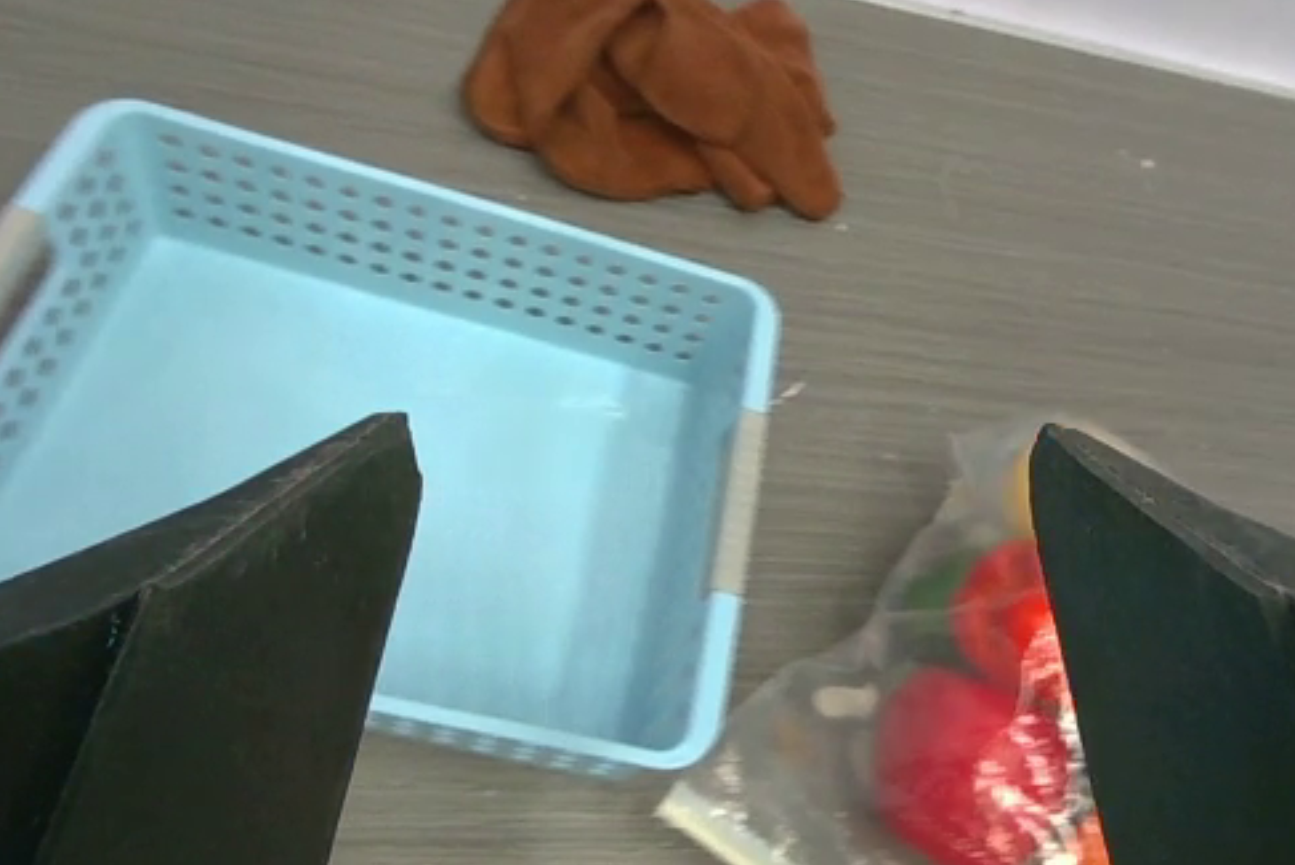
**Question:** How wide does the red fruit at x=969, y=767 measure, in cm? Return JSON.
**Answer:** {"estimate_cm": 7.6}

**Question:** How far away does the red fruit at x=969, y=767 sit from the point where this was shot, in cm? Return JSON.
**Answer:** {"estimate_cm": 38.6}

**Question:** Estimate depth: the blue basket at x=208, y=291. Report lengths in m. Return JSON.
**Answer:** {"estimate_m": 0.471}

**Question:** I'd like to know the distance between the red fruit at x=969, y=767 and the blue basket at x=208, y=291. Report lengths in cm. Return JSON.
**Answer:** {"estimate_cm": 38.2}

